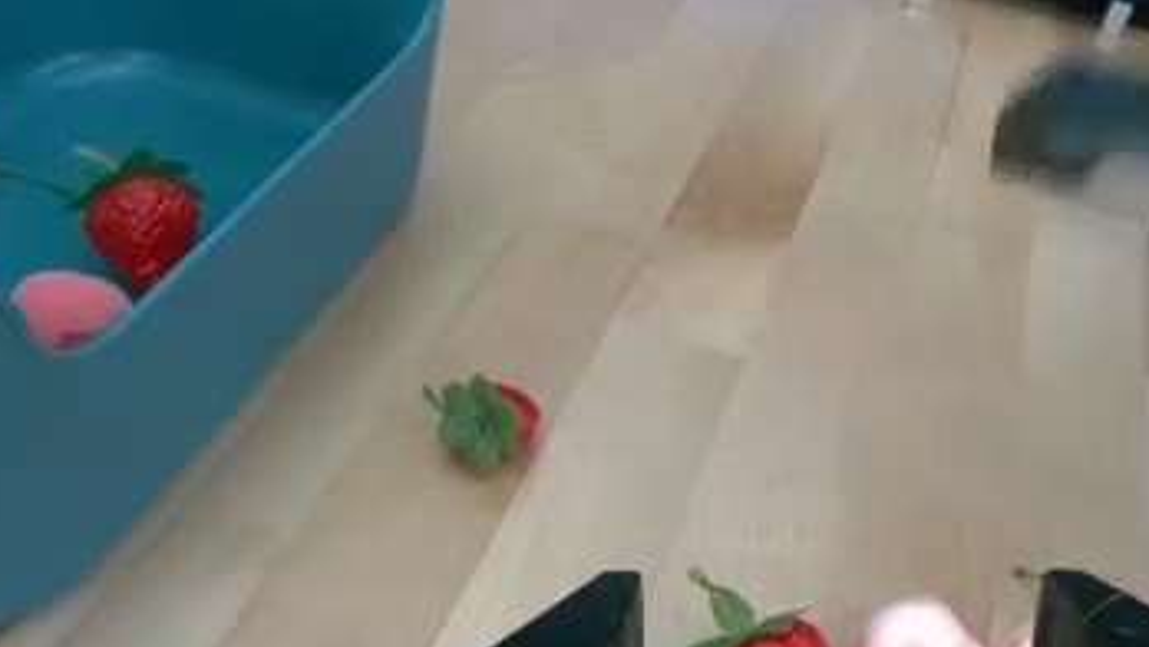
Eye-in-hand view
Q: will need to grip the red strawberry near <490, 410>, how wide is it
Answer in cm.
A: about 2.9 cm
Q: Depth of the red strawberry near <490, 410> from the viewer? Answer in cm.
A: about 30.6 cm
